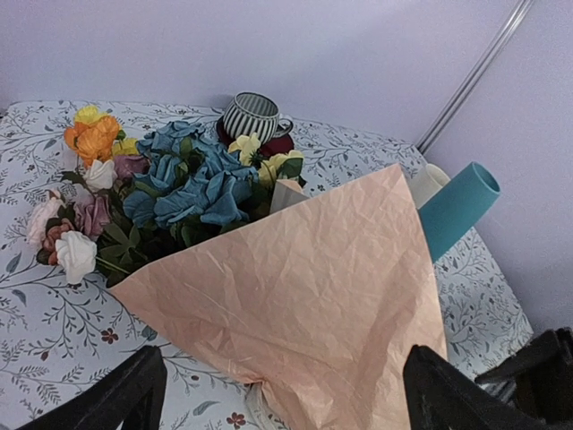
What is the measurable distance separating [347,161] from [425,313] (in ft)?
1.766

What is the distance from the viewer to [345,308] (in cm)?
19.9

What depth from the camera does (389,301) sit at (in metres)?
0.188

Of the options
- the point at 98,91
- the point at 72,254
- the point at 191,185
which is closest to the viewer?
the point at 72,254

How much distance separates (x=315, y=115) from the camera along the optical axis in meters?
0.732

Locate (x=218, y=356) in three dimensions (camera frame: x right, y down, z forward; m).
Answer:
(-0.065, 0.143, 0.272)

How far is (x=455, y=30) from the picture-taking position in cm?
61.2

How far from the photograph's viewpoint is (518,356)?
192 millimetres

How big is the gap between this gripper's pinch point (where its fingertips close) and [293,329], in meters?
0.126

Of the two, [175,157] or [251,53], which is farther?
[251,53]

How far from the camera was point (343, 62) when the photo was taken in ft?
2.048

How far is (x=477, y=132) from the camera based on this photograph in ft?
2.559

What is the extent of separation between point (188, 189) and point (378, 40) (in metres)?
0.574

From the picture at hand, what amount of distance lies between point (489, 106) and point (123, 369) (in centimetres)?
100.0

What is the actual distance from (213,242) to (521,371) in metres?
0.270

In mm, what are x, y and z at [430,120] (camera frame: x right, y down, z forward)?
(473, -293, 883)

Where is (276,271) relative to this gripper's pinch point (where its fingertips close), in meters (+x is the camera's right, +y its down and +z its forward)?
(-0.006, -0.009, 0.117)

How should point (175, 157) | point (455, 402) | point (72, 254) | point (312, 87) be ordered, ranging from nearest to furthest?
point (455, 402), point (72, 254), point (175, 157), point (312, 87)

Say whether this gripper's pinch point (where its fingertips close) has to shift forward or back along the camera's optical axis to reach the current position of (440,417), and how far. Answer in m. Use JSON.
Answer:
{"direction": "back", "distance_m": 0.026}

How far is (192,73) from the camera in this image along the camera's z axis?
0.538 metres

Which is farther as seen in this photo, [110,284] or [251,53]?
[251,53]

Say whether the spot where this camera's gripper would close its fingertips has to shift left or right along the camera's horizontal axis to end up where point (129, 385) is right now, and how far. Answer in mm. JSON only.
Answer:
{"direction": "left", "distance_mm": 44}

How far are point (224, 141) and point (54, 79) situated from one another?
362mm

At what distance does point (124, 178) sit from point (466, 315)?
62.0 cm

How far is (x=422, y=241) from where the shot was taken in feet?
0.592

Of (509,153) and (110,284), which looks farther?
(509,153)

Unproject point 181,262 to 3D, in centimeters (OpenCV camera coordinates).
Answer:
(-8.4, 4.3, 23.8)
